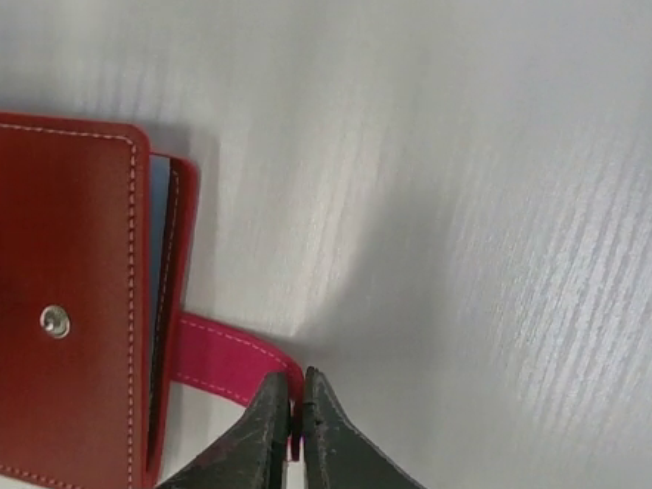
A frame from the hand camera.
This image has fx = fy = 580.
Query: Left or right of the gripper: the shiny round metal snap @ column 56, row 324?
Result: Left.
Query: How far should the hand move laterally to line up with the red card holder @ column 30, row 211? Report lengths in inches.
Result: Left 2.7 in.
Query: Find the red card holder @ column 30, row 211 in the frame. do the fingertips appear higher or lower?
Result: Lower.
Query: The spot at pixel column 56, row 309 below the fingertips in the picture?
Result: No.
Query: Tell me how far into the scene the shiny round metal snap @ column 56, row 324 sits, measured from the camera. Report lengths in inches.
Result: 6.1 in.
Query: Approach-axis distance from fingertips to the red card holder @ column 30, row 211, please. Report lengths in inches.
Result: 1.3 in.
